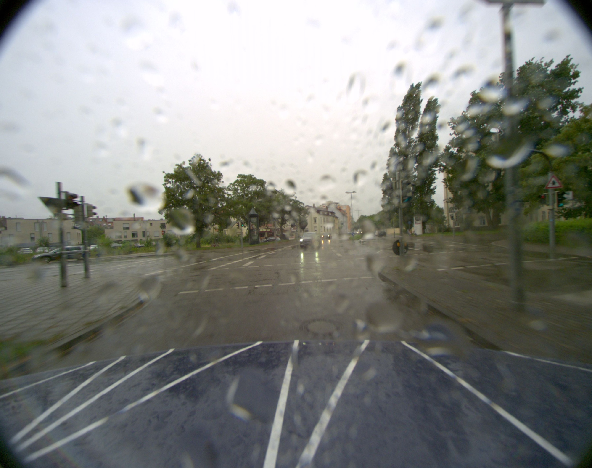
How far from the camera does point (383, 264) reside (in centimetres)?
1003

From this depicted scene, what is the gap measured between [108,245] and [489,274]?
2372 inches

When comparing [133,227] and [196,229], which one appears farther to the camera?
[133,227]

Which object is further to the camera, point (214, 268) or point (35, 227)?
point (35, 227)

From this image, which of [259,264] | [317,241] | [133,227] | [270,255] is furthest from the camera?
[133,227]

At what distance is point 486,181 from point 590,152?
903 inches

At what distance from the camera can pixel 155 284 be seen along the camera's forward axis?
7.82 metres

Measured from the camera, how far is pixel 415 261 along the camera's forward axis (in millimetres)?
10338

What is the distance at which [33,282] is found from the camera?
939 cm

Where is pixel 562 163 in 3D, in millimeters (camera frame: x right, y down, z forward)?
(21009, -5773, 16464)

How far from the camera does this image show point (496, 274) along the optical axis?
6.79 meters

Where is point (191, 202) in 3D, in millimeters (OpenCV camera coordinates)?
(-13057, -4128, 25636)

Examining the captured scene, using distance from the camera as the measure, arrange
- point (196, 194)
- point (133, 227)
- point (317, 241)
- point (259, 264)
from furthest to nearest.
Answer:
1. point (133, 227)
2. point (196, 194)
3. point (317, 241)
4. point (259, 264)

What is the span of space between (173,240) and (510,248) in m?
61.3

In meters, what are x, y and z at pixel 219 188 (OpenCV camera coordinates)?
(-10.49, -6.46, 28.04)

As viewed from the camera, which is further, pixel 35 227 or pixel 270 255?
pixel 35 227

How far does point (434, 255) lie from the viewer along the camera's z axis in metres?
12.1

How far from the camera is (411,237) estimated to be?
35195 mm

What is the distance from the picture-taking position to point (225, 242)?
173 ft

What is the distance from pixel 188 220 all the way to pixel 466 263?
92.8 ft

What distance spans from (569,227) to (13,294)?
25519 mm

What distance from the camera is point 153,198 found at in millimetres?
25497

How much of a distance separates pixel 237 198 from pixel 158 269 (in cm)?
2597
